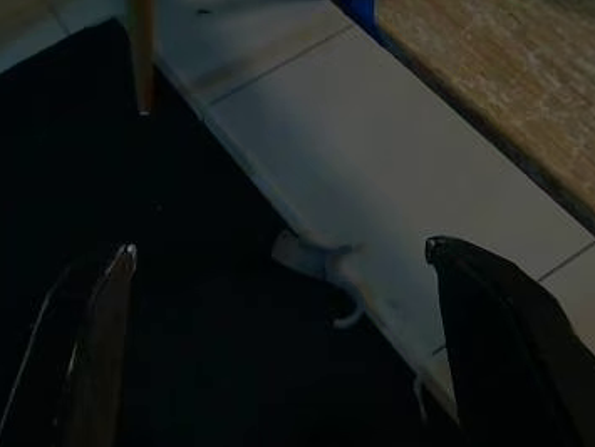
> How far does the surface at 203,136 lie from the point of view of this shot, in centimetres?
104.3 centimetres
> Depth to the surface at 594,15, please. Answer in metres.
0.199 metres
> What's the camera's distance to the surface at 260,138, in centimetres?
103.0 centimetres
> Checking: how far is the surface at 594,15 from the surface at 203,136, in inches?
34.6 inches
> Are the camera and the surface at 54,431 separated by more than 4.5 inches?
no
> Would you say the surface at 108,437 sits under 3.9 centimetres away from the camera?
no
